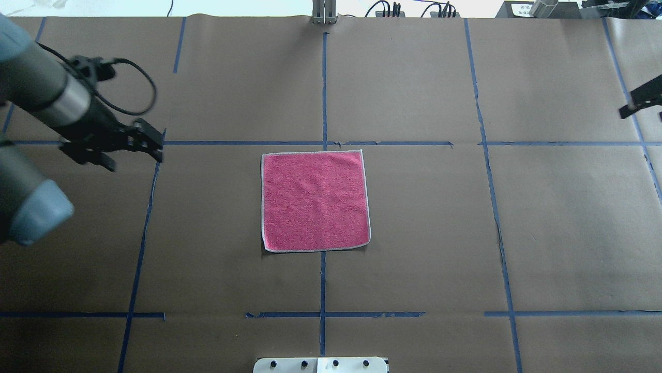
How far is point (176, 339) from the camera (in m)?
0.736
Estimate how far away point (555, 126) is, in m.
0.921
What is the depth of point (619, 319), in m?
0.760
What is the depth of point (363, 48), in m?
0.999
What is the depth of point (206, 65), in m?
0.974
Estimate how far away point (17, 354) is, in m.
0.717
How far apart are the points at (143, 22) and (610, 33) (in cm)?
132.7
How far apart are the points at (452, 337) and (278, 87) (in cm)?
72.0
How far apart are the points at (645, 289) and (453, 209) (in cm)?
43.7
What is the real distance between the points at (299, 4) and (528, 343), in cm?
115.1
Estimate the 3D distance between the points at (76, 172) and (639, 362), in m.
1.295
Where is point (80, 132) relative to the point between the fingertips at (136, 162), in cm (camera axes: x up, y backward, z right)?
3.3, 15.3, 0.2
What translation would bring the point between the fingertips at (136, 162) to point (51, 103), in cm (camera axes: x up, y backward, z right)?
6.2, 20.7, 0.3
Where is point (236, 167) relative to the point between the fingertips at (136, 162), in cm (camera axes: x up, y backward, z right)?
0.2, -19.7, 13.4
